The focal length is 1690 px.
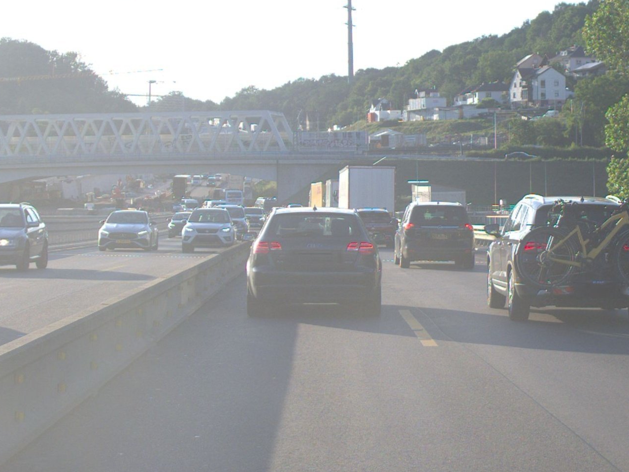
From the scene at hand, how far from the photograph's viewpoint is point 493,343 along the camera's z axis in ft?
58.6

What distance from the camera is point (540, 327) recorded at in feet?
66.7

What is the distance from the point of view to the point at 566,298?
19845 mm

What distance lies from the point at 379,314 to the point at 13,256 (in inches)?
654

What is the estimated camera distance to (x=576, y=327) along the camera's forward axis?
20.4 meters

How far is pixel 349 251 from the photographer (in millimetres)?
20252

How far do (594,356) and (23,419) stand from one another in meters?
8.04

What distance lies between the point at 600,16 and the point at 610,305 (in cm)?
5889

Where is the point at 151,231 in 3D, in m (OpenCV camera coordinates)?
(-5.65, -0.16, 58.75)

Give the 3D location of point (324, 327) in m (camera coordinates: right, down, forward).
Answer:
(0.13, 1.08, 20.07)

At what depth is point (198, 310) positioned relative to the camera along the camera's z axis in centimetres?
2040

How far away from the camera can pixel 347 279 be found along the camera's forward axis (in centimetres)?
2018

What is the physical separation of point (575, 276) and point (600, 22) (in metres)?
59.0

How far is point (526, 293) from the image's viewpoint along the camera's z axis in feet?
69.2

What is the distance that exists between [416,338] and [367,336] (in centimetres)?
59

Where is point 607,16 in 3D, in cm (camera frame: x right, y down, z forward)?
(1346, -1001, 7723)

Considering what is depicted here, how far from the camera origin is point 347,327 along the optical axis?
65.9 feet

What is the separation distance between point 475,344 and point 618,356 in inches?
68.8

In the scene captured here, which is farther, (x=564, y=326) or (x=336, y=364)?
(x=564, y=326)
